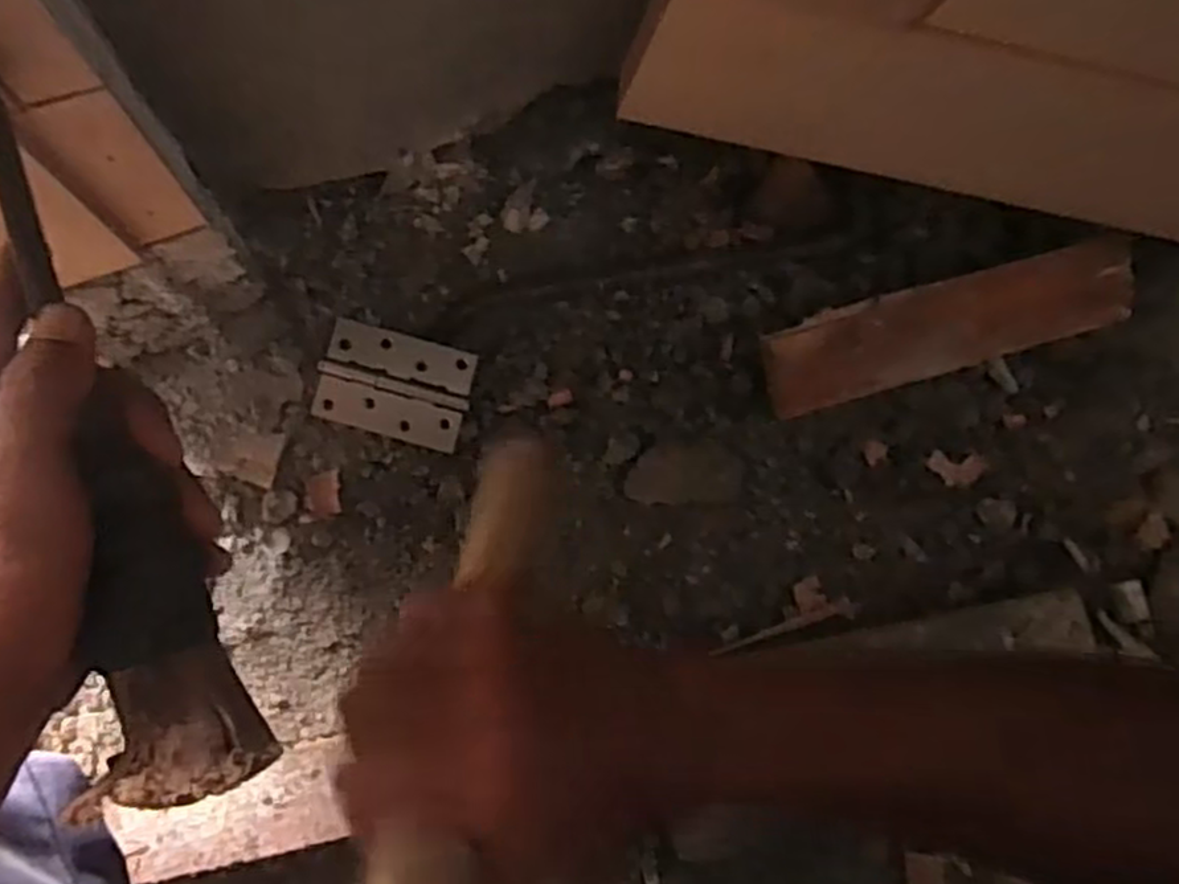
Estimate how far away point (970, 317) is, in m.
0.64
